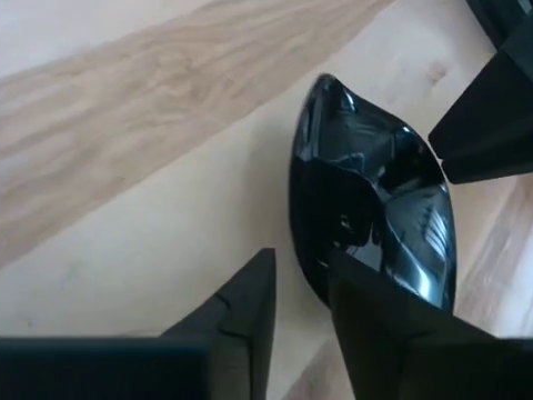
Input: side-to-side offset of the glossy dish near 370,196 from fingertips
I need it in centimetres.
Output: right: 2.4 cm
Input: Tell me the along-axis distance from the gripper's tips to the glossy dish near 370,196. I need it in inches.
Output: 0.7 in
